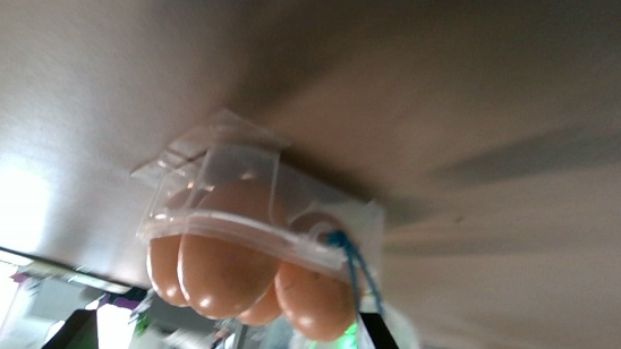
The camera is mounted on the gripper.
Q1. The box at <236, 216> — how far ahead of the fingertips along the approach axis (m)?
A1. 0.006

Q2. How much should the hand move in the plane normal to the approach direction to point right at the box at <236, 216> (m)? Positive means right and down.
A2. [0.001, -0.038]

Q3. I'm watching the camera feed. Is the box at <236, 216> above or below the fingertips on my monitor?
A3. above

